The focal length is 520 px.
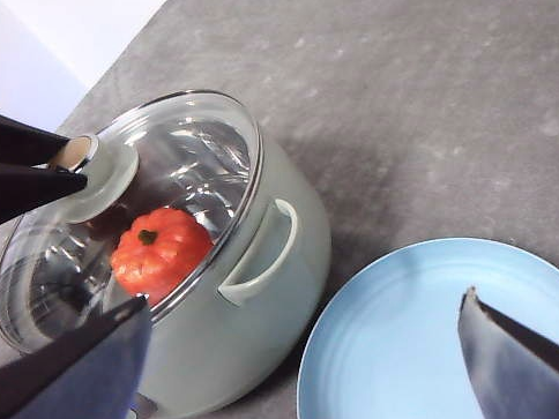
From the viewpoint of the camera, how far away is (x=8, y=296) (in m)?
0.404

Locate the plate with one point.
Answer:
(435, 358)

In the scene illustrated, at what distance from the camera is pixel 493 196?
0.404 meters

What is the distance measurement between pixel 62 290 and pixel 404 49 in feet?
1.379

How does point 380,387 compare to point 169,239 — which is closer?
point 380,387

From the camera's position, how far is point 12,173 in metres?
0.319

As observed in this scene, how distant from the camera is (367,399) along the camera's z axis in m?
0.081

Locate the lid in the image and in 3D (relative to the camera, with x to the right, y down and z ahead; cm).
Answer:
(192, 152), at (-7.9, -5.1, 47.5)

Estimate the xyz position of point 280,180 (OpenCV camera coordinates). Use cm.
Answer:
(0.0, -2.0, 36.5)

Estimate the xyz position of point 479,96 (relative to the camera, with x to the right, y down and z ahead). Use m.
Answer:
(0.185, -0.105, 0.474)

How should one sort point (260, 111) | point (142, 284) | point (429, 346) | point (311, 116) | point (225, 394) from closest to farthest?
point (225, 394), point (429, 346), point (142, 284), point (311, 116), point (260, 111)

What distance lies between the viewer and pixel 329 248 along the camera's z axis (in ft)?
1.357

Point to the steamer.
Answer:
[239,346]

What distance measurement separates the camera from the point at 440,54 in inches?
21.09

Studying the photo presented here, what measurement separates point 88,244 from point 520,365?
16.70 inches

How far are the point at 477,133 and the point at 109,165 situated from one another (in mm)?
304

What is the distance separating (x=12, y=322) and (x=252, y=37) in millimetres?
528

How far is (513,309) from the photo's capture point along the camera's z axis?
341mm

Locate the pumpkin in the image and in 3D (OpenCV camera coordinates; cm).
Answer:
[162,253], at (-8.9, 3.3, 40.0)

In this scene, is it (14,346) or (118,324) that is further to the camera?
(14,346)

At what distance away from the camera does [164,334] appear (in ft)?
1.059
